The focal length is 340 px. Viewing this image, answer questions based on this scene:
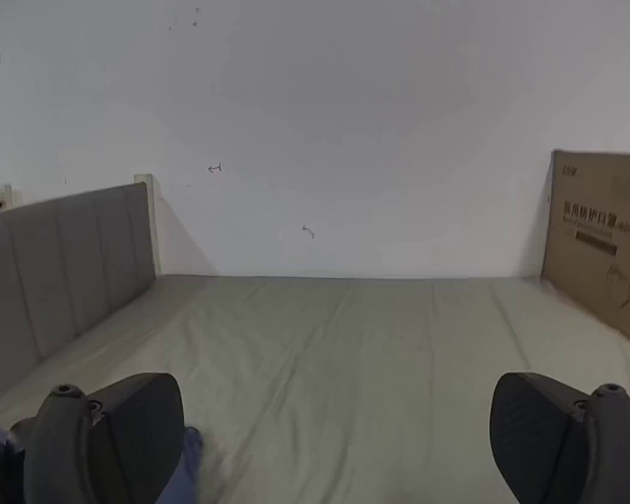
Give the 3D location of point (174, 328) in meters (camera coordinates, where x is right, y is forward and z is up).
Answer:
(-0.361, 0.819, -0.200)

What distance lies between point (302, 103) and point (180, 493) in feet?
3.515

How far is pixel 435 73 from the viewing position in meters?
0.979

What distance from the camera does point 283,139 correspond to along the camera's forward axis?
3.563 feet

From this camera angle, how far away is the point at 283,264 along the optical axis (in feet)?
3.942

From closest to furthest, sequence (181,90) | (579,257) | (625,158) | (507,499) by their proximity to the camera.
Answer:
(507,499) < (625,158) < (579,257) < (181,90)

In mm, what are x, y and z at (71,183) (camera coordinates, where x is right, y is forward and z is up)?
(-1032, 1182, 266)

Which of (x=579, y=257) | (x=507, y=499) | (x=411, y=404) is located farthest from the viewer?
(x=579, y=257)

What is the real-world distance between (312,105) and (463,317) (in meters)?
0.807

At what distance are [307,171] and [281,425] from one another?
0.815 meters

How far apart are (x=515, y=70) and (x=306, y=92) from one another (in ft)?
2.446

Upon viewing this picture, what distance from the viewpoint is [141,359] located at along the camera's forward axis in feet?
2.184

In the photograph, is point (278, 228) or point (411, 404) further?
point (278, 228)

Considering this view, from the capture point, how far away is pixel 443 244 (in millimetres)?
1140

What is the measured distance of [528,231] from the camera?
43.48 inches

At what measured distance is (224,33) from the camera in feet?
3.265

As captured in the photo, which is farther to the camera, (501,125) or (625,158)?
(501,125)

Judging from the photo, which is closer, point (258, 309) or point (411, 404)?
point (411, 404)

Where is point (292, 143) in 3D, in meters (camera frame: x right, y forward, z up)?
(-0.078, 1.087, 0.359)

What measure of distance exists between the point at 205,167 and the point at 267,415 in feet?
2.888

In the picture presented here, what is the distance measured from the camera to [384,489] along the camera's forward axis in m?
0.383

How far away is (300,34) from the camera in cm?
98.0

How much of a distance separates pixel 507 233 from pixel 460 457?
928 mm
